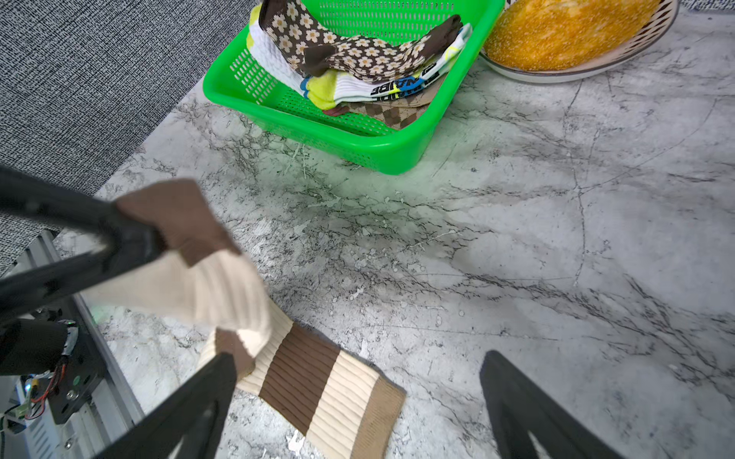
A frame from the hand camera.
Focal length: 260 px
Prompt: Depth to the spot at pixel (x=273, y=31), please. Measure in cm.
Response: About 36.8 centimeters

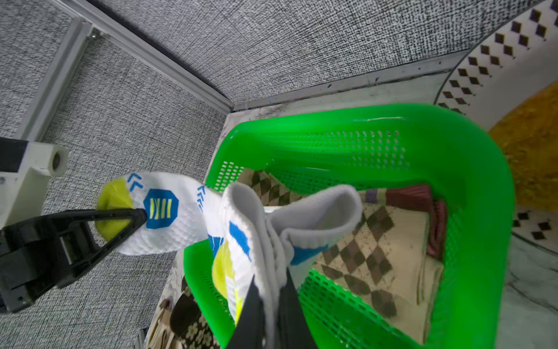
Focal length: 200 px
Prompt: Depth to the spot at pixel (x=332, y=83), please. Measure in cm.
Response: About 37.6 centimeters

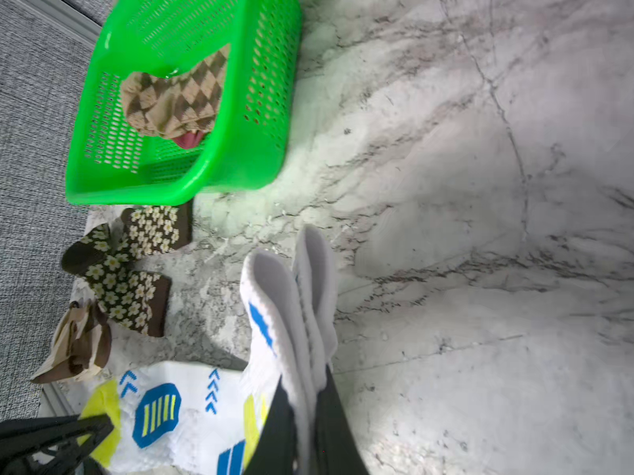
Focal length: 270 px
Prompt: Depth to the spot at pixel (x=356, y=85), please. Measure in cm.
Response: About 23.3 centimeters

